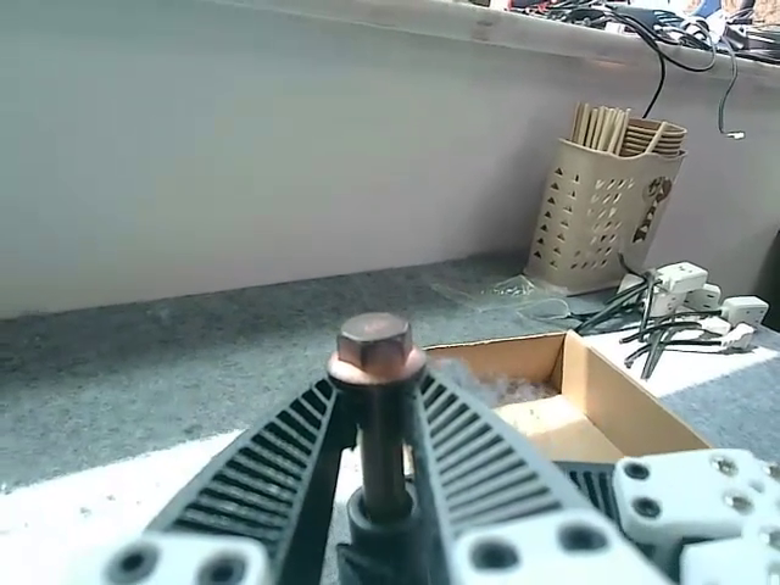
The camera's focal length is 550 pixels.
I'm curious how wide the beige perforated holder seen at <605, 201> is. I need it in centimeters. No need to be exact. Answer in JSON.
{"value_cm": 14}
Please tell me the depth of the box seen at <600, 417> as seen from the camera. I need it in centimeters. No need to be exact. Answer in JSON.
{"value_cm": 40}
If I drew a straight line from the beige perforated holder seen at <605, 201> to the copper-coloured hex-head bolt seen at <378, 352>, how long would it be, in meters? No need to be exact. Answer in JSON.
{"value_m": 0.54}
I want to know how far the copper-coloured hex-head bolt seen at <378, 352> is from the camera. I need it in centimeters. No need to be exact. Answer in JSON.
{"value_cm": 12}
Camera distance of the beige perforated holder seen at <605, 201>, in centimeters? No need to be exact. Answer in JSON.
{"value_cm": 59}
